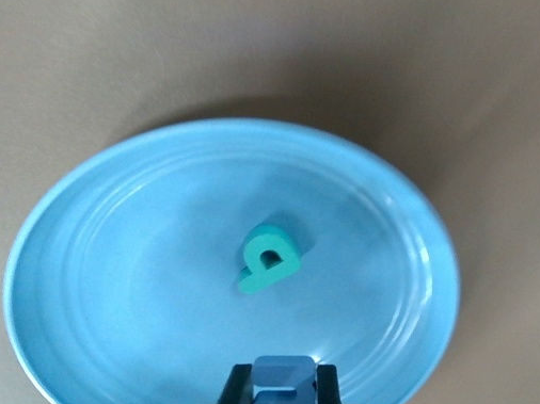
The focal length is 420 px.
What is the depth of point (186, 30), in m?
0.15
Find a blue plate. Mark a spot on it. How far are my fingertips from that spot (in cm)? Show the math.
Where the fingertips would meet: at (283, 387), depth ≈ 16.4 cm
Blue plate: at (94, 291), depth ≈ 18.6 cm
Forward = object depth - fingertip depth = 18.6 - 16.4 = 2.2 cm
Right of the fingertips ≈ -8.7 cm
Down from the fingertips ≈ -3.5 cm
Total distance = √(forward² + right² + down²) = √(2.2² + (-8.7)² + (-3.5)²) = 9.6 cm
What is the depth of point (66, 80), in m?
0.15
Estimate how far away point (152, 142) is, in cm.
14.0
